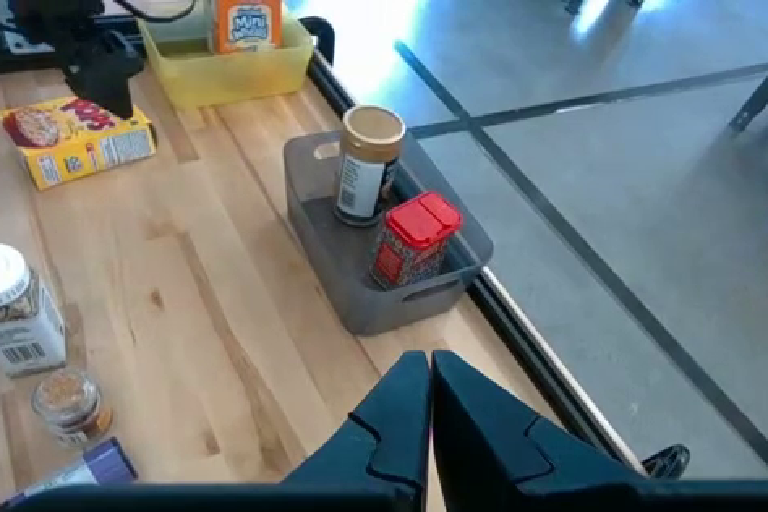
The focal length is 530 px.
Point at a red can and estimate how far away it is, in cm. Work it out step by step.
Pixel: (422, 224)
Edges: (383, 227), (444, 256)
Apparent size = √((444 - 383)² + (256 - 227)²) = 68 px
Real size ≈ 6.2 cm
Depth = focal length · real size / apparent size = 530 · 6.2 / 68 = 48.3 cm
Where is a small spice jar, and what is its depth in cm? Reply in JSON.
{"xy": [70, 405], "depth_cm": 34.4}
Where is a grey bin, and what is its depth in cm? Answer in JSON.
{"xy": [376, 308], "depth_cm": 44.5}
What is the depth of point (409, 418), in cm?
7.4
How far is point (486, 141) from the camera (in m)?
2.188
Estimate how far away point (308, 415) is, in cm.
43.0
